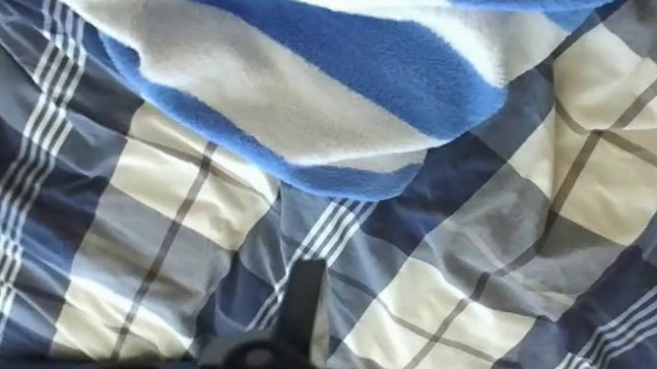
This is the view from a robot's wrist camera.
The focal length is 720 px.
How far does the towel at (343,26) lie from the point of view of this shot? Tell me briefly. Maybe 19.5 inches.
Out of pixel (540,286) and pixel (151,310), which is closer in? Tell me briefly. Closer: pixel (540,286)
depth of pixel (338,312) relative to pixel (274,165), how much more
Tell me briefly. About 9.1 inches.
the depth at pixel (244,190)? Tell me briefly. Close to 28.3 inches.
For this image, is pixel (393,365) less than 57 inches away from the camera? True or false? True
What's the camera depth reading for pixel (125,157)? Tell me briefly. Roughly 28.8 inches.
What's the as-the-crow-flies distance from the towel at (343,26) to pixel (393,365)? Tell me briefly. Best guess: 16.5 inches.
